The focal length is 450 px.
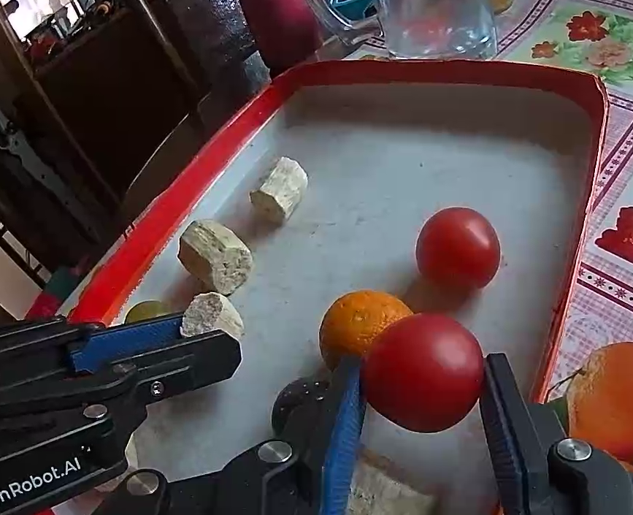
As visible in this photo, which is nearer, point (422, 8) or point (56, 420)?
point (56, 420)

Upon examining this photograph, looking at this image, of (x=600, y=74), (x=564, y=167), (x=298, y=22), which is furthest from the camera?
(x=298, y=22)

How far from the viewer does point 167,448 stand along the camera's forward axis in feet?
0.57

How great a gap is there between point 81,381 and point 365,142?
0.633 ft

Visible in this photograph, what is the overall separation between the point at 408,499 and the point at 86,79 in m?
1.16

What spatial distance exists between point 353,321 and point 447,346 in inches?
1.76

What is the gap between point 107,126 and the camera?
3.443 feet

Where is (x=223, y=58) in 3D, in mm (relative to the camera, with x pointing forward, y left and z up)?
(666, 162, 312)

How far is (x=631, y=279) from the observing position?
14.0 centimetres

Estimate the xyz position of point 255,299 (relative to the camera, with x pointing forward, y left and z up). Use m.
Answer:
(0.206, 0.028, -0.019)

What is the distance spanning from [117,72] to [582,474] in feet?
3.85

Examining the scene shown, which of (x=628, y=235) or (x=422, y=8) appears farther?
(x=422, y=8)

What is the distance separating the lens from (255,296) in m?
0.21

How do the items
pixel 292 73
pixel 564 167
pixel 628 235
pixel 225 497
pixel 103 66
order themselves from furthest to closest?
pixel 103 66 > pixel 292 73 > pixel 564 167 > pixel 628 235 > pixel 225 497

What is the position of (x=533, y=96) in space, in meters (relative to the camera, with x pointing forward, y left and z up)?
(0.205, -0.111, 0.086)

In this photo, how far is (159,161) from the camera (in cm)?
42.7

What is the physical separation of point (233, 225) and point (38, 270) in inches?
84.74

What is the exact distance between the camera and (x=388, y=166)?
0.23 metres

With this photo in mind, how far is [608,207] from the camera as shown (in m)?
0.16

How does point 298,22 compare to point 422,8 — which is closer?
point 422,8

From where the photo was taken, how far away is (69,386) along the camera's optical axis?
11.6cm

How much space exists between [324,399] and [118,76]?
1.12 metres

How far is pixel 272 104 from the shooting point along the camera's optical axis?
289mm
